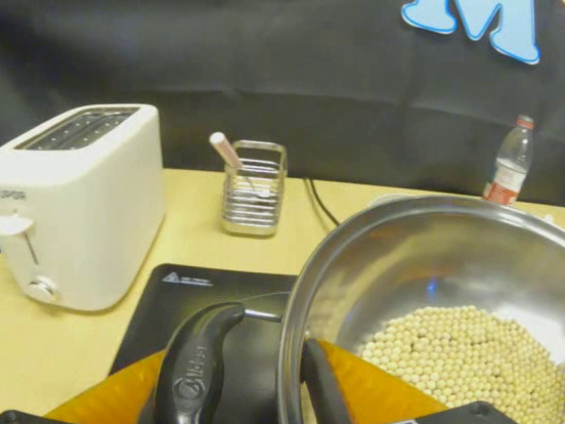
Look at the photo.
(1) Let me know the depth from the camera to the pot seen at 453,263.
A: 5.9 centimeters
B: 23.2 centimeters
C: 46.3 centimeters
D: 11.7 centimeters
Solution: B
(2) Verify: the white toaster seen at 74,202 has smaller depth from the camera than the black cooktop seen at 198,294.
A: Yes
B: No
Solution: A
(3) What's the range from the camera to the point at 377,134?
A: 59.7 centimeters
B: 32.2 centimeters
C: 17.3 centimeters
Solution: A
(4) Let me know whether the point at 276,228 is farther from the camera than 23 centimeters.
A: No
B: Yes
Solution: B
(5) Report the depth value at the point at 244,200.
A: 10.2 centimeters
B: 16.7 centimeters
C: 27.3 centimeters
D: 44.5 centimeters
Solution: D
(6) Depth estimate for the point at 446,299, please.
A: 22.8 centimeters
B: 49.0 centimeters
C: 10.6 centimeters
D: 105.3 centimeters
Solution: A
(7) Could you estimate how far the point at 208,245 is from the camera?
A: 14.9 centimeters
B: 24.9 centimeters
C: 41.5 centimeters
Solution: C
